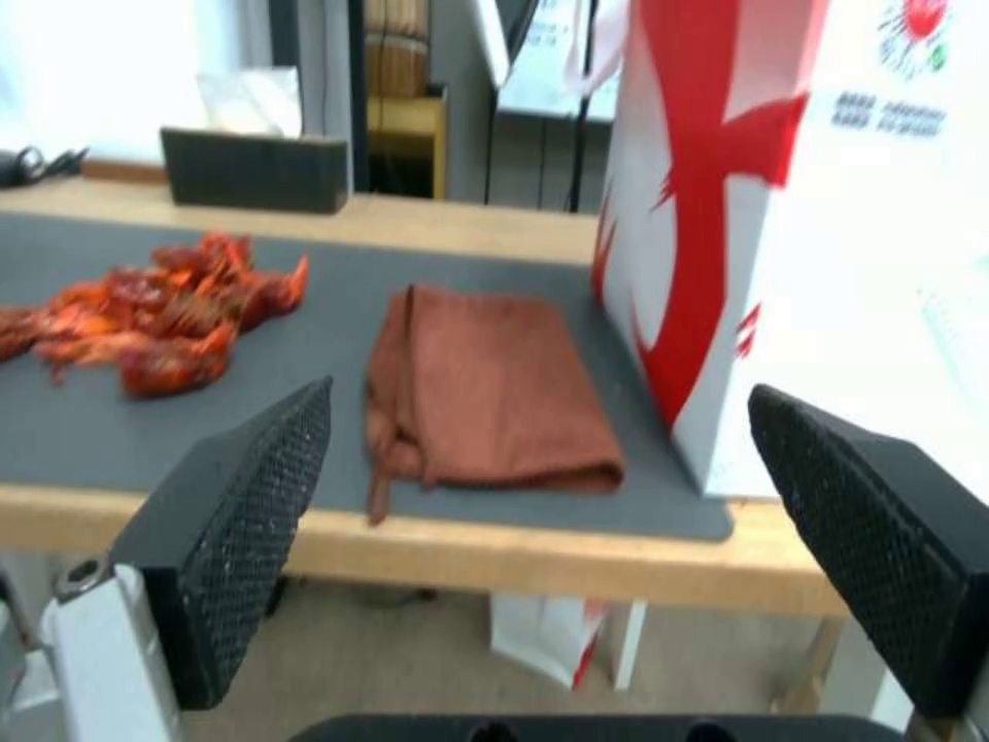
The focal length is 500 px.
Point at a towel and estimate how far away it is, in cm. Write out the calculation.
Pixel: (490, 397)
Edges: (364, 408), (591, 377)
Apparent size = sqrt((591 - 364)^2 + (408 - 377)^2) = 229 px
Real size ≈ 16.6 cm
Distance from the camera = focal length * real size / apparent size = 500 * 16.6 / 229 = 36.2 cm
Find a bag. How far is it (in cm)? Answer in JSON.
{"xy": [804, 238], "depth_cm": 24.9}
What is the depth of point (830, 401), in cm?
28.2
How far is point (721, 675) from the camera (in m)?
1.141
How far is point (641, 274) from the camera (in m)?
0.363
